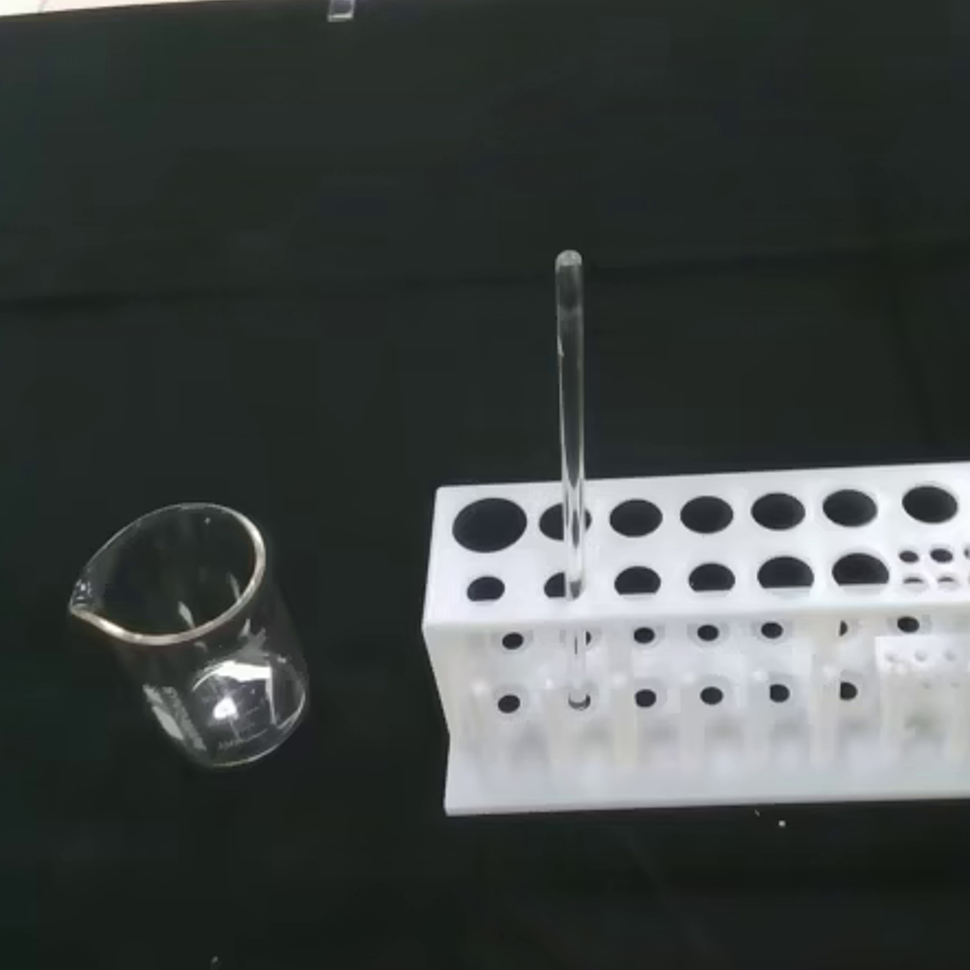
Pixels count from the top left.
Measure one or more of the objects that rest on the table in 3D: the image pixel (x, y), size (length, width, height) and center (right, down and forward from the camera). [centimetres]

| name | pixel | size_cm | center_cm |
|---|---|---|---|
| clear glass beaker | [187, 598] | [7.1, 6.8, 9.5] | [-11.4, 6.5, 57.0] |

